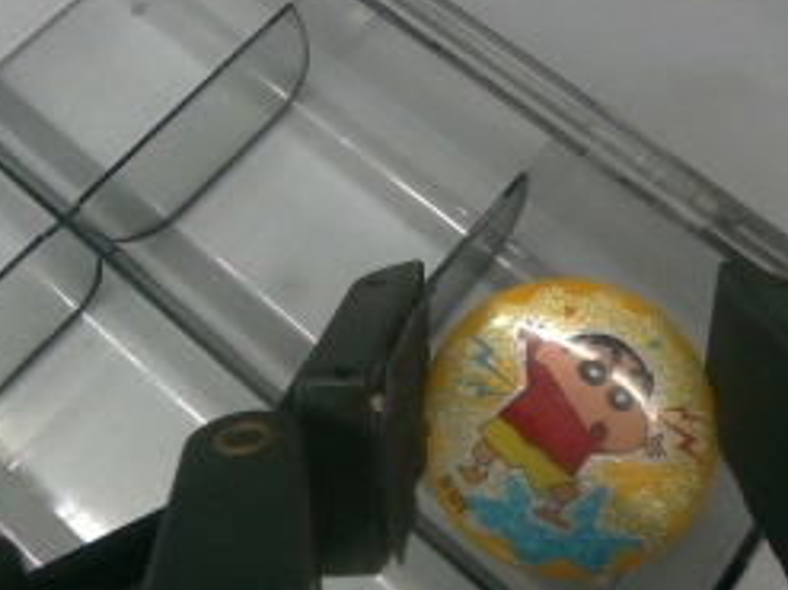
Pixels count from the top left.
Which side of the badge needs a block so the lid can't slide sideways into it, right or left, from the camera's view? right
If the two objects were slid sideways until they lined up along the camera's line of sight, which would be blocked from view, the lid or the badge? the lid
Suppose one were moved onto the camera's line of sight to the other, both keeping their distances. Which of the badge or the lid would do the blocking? the badge
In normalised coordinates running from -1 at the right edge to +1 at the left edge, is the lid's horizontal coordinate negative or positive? negative
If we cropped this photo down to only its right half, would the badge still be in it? yes
